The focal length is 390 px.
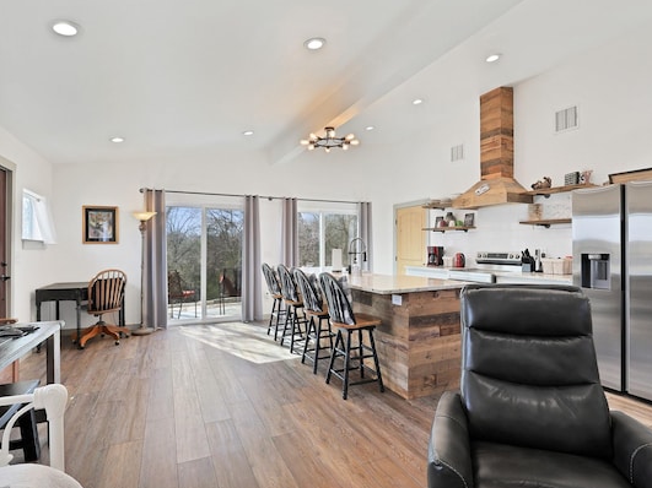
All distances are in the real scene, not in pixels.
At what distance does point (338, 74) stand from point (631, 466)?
3.56 metres

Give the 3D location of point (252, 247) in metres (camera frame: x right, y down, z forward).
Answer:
(-1.24, 0.05, 6.61)

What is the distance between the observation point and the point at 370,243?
25.4 feet

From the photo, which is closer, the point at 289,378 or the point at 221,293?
the point at 289,378

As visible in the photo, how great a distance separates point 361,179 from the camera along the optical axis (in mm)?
7695

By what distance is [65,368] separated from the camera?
412cm

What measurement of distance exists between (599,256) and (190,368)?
4106mm

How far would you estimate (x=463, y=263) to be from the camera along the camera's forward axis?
5.95 metres

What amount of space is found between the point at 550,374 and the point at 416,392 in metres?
1.65

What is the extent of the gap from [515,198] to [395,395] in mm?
3043

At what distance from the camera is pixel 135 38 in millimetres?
2566

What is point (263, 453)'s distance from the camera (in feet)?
7.88

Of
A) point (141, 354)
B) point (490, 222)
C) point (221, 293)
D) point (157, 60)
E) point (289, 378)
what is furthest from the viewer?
point (221, 293)

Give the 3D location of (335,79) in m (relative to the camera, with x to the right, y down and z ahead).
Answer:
(0.10, -1.64, 3.89)

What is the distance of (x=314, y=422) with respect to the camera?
2.80 meters

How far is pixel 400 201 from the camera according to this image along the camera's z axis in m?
7.45

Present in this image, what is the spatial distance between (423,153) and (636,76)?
3.31 m

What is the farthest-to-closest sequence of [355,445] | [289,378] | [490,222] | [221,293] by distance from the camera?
[221,293], [490,222], [289,378], [355,445]

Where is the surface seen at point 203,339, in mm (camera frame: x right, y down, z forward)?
(-1693, 1315, 5403)

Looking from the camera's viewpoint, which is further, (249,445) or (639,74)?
(639,74)

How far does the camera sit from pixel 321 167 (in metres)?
7.34

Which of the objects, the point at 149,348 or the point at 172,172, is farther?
the point at 172,172

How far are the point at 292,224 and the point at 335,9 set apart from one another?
14.7ft
